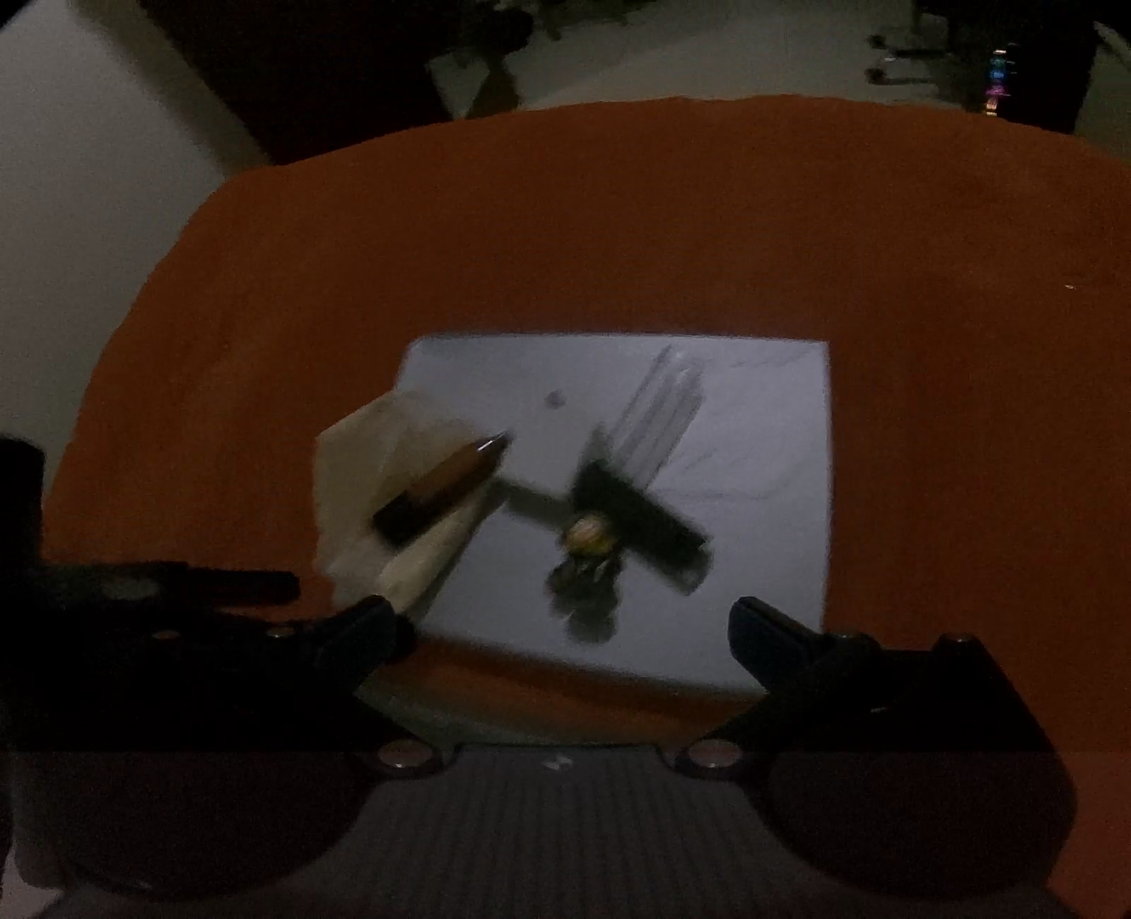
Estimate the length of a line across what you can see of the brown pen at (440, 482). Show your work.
True size ≈ 3.4 cm
Edge pixels: (430, 469), (458, 505)
Apparent size = √((458 − 430)² + (505 − 469)²) = 46 px
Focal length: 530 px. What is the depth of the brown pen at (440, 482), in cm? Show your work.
Distance = focal length × true size / apparent size = 530 × 3.4 / 46 = 39.2 cm
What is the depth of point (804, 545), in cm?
32.2
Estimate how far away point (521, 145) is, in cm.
59.1
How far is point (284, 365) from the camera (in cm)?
57.7
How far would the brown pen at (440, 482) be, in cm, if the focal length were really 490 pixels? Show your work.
Distance = focal length × true size / apparent size = 490 × 3.4 / 46 = 36.2 cm
